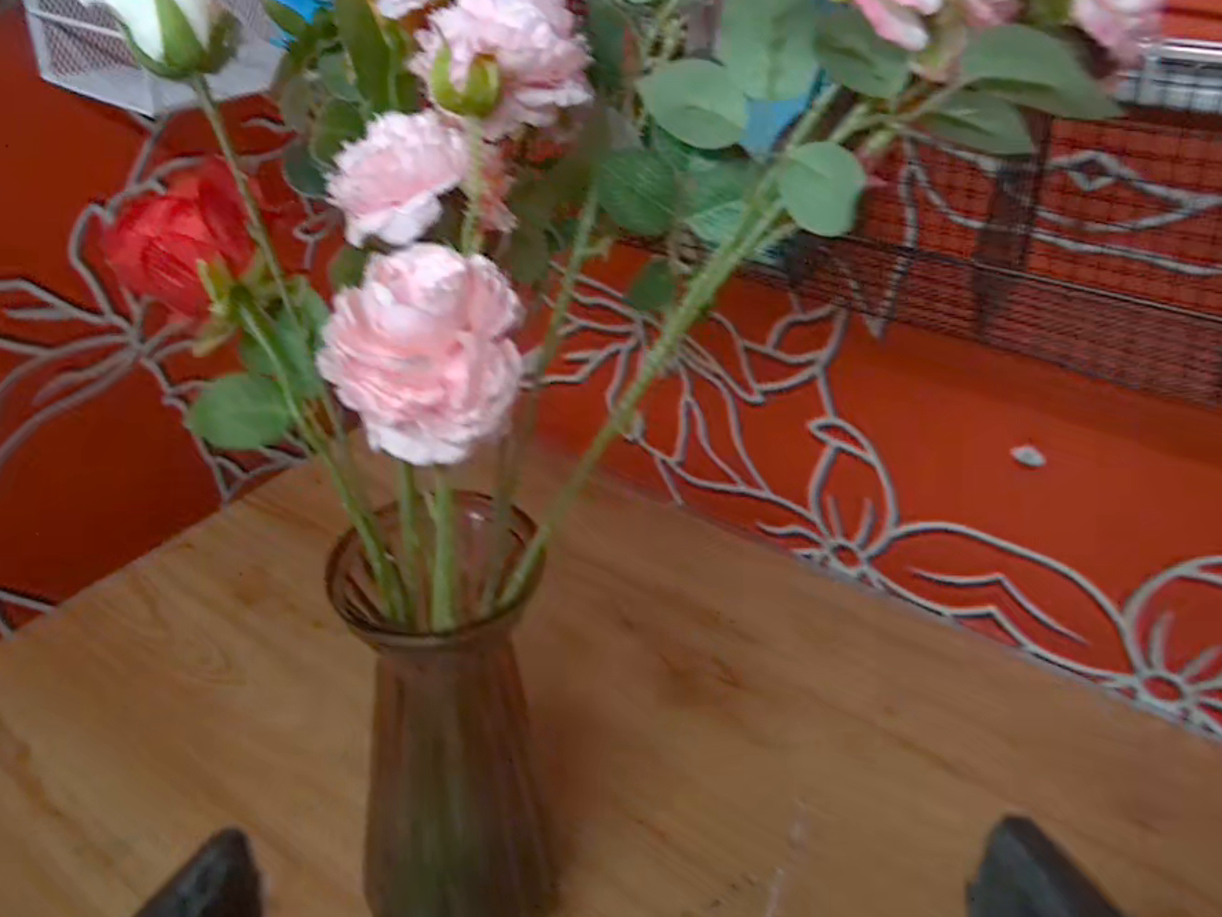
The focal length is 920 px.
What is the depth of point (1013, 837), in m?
0.09
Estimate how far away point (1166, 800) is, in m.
0.56
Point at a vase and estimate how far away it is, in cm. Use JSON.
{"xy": [457, 863], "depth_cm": 44.2}
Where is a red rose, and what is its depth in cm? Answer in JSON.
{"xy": [182, 226], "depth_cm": 40.1}
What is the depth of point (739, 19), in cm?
32.5
